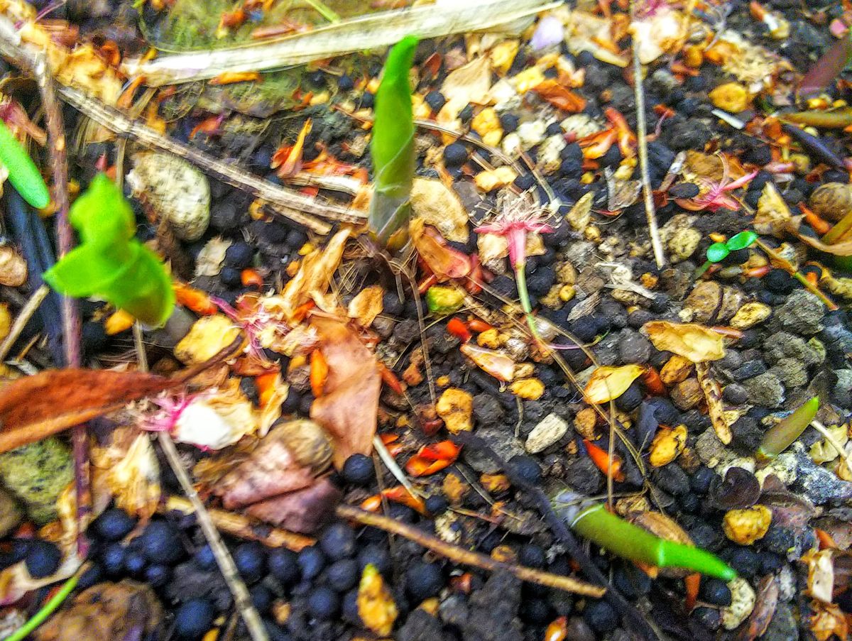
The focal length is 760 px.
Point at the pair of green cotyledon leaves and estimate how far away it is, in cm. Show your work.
Location: (730, 245)
Opposite edges: (707, 257), (755, 233)
Apparent size = √((755 - 707)² + (257 - 233)²) = 54 px
Physical size ≈ 1.5 cm
Distance = focal length × physical size / apparent size = 760 × 1.5 / 54 = 21.1 cm
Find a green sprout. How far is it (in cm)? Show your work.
Location: (392, 148)
Opposite edges: (388, 245), (400, 41)
Apparent size = √((400 - 388)² + (245 - 41)²) = 204 px
Physical size ≈ 4.8 cm
Distance = focal length × physical size / apparent size = 760 × 4.8 / 204 = 17.9 cm
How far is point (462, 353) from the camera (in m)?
0.202
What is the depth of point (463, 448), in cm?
19.0
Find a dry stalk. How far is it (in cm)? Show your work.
Location: (218, 168)
Opposite edges: (59, 94), (361, 221)
Apparent size = √((361 - 59)² + (221 - 94)²) = 328 px
Physical size ≈ 9.1 cm
Distance = focal length × physical size / apparent size = 760 × 9.1 / 328 = 21.1 cm
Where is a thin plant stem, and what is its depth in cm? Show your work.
Location: (468, 556)
Opposite edges: (336, 510), (599, 597)
Apparent size = √((599 - 336)² + (597 - 510)²) = 277 px
Physical size ≈ 6.3 cm
Distance = focal length × physical size / apparent size = 760 × 6.3 / 277 = 17.3 cm
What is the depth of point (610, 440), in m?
0.194
